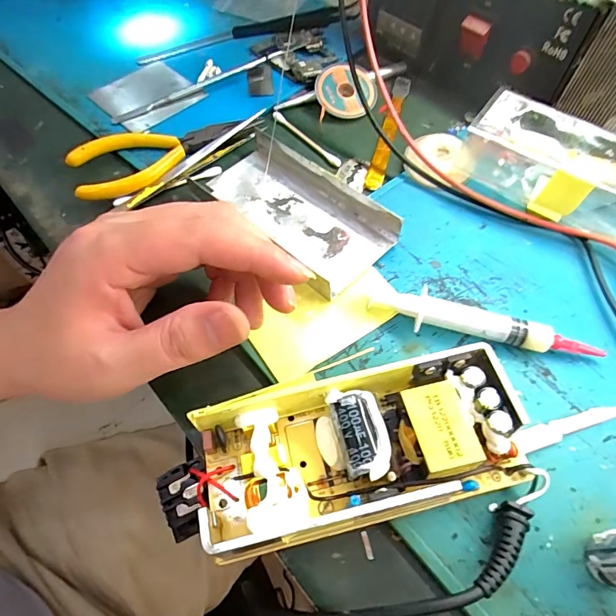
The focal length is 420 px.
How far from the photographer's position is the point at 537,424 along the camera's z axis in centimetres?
18.9

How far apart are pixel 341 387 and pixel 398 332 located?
53mm

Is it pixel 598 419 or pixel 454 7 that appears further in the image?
pixel 454 7

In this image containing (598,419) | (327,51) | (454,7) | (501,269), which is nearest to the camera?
(598,419)

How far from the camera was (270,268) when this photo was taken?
16.3 cm

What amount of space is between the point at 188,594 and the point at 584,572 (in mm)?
331

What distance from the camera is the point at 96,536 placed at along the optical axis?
13.22 inches

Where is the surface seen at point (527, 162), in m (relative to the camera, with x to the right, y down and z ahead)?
(0.140, -0.093, 0.267)

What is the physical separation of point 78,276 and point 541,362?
0.697 ft

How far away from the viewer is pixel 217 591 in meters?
0.41

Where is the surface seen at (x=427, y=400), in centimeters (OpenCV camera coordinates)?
(4.9, 3.8, 17.1)

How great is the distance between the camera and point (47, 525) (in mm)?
331

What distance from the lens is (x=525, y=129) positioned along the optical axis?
0.24 m

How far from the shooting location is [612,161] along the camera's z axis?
0.739ft

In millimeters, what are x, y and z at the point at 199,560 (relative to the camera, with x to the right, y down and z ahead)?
(-96, 222, 367)

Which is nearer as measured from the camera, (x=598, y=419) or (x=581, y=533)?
(x=581, y=533)

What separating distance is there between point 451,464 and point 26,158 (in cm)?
32.6

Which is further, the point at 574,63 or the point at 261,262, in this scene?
the point at 574,63

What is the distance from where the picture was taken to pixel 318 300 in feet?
0.74

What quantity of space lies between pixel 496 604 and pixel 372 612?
4.9 cm

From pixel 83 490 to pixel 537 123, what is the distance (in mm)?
428

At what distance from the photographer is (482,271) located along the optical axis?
235mm

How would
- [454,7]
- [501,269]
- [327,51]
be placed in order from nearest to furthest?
[501,269], [454,7], [327,51]
